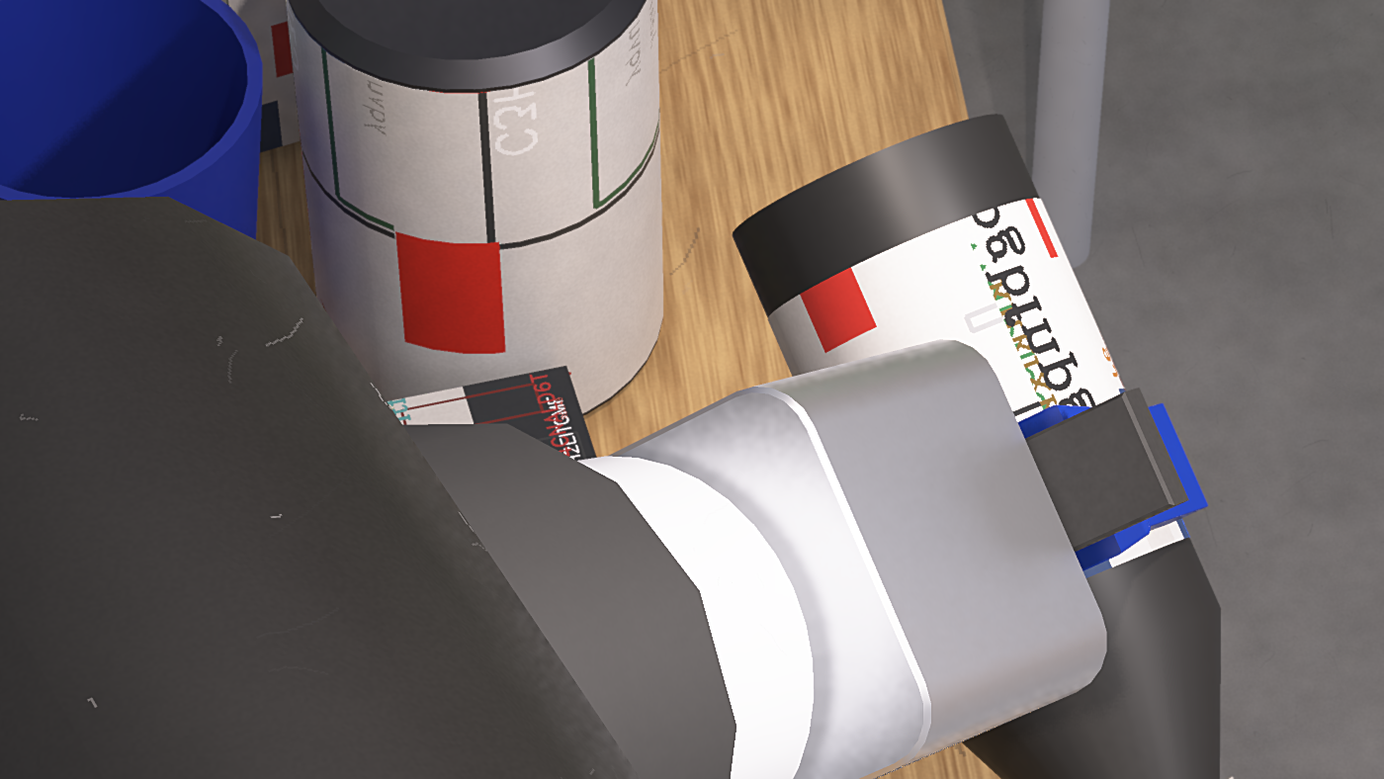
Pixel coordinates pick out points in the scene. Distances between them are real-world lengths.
* **est. distance point (1186, 144) to point (678, 486):** 148.8 cm
* **est. distance point (816, 557) to point (683, 736):** 5.8 cm
* **est. distance point (988, 74) to point (1203, 579):** 139.9 cm
* **point (1203, 579) camera distance:** 71.8 cm
* **sensor-to-point (988, 74) distance:** 210.5 cm
* **lens-to-point (816, 557) distance:** 60.9 cm
